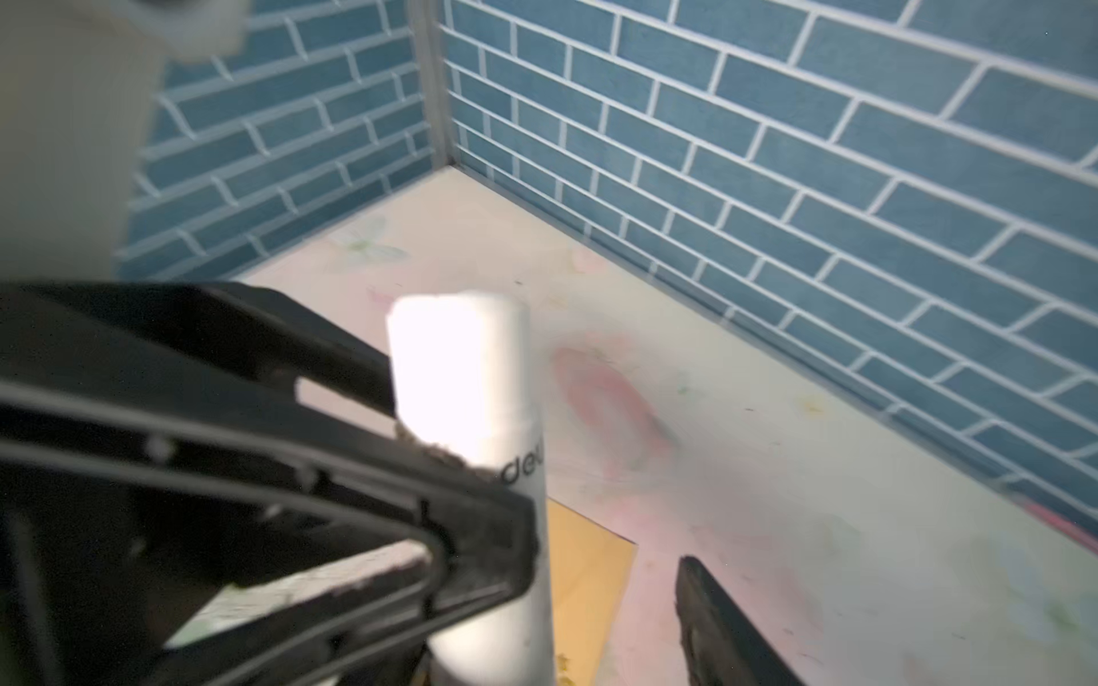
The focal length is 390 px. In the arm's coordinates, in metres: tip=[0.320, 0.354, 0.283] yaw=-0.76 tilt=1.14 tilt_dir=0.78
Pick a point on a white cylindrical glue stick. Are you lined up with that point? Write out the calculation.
White cylindrical glue stick: at (469, 410)
Spot straight below the gripper: (533, 653)
Offset right in the picture ≈ -0.015 m
Offset up in the picture ≈ 0.012 m
Picture right, in the arm's axes = (cos(yaw), sin(yaw)) = (cos(-0.76), sin(-0.76)) = (0.725, -0.689)
Picture up, in the arm's axes = (-sin(yaw), cos(yaw)) = (0.689, 0.725)
Move = offset right * picture right + offset up * picture up = -0.015 * (0.725, -0.689) + 0.012 * (0.689, 0.725) = (-0.003, 0.019) m
Target = tip + move = (0.320, 0.354) + (-0.003, 0.019) = (0.317, 0.373) m
Length of the move = sqrt((-0.003)^2 + 0.019^2) = 0.019 m
Lined up (within 0.02 m)? 0.019 < 0.02, so yes
